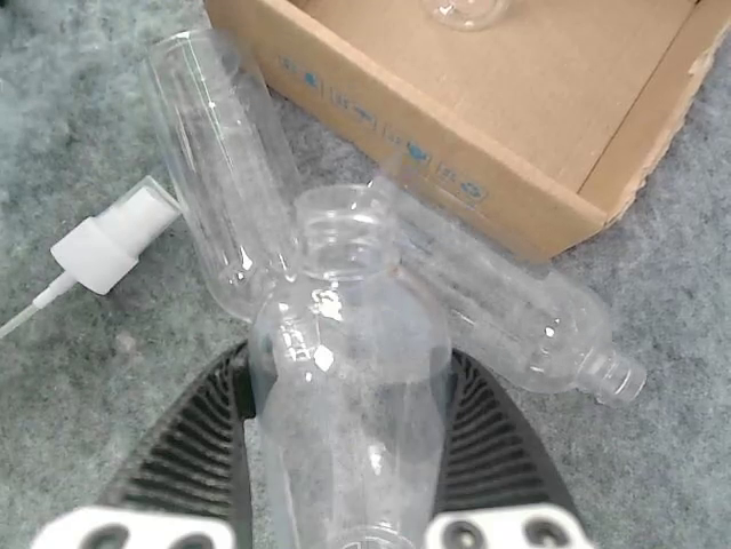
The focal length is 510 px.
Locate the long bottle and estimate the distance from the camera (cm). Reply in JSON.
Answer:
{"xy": [216, 159], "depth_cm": 19.2}

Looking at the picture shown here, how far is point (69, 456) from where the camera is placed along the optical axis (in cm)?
17.8

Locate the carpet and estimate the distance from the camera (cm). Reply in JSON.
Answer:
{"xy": [70, 378], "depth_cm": 18.3}

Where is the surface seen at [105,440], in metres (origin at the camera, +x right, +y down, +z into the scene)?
(-0.094, 0.057, 0.179)

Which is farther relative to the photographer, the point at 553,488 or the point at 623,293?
the point at 623,293

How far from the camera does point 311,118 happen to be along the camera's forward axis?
211mm

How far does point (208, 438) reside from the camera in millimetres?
97

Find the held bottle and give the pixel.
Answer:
(342,297)

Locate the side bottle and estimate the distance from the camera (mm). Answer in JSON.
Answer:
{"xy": [514, 304], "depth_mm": 196}

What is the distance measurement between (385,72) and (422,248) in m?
0.069

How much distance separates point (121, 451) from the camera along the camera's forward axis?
17.9 cm

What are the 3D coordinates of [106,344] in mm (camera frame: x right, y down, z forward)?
(-97, 25, 186)

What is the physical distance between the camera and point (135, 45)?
0.216 m

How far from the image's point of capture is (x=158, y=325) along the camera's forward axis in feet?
0.619

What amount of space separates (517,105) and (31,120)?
199 millimetres

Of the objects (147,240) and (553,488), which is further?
(147,240)

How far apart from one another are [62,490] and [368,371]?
12.9cm

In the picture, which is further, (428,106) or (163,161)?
(163,161)

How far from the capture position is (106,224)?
0.174 meters

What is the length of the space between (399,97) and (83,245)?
112 mm

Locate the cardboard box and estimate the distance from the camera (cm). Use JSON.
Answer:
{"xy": [521, 143], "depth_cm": 21.6}

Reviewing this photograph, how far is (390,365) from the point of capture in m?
0.121
